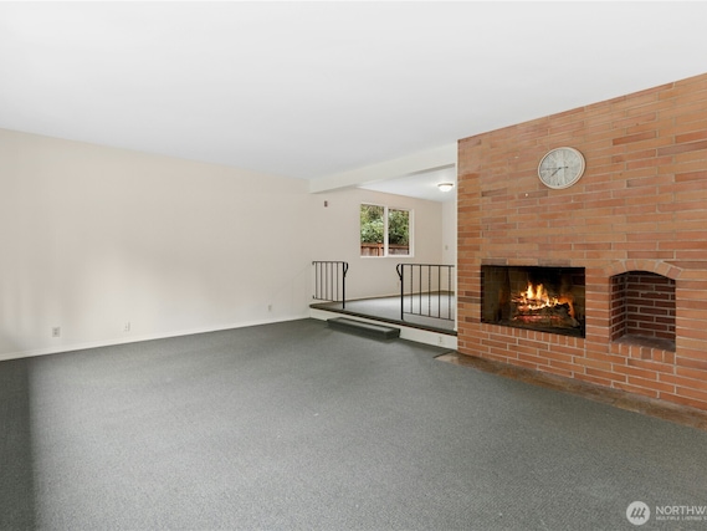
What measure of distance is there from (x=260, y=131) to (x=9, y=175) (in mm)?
2700

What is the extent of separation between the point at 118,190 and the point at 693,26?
5.44 metres

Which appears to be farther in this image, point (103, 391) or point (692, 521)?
point (103, 391)

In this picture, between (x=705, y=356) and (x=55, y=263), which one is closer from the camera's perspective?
(x=705, y=356)

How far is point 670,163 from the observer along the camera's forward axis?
2.93 m

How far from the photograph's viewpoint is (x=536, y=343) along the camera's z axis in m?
3.69

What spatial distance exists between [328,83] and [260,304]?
3.88m

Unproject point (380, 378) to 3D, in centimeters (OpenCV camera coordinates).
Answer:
(24, 103, 344)

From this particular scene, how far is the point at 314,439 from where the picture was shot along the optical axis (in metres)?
2.29

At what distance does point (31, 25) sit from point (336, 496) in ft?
10.00

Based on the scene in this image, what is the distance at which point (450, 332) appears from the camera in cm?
446

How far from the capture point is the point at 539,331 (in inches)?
146

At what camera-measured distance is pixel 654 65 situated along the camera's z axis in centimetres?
270

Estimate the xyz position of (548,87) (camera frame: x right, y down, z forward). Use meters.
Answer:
(1.55, -1.41, 3.06)

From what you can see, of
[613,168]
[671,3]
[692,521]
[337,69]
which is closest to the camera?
[692,521]

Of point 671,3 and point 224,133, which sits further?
point 224,133

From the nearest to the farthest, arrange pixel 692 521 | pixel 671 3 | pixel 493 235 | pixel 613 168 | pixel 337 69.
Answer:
pixel 692 521, pixel 671 3, pixel 337 69, pixel 613 168, pixel 493 235

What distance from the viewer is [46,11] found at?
2.01m

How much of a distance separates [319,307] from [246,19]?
15.8 feet

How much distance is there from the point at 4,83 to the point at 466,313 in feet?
15.2

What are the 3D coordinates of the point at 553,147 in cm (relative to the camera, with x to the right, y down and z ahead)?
(186, -110, 358)

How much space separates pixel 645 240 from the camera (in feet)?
10.0

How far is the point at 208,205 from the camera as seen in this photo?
17.6 ft
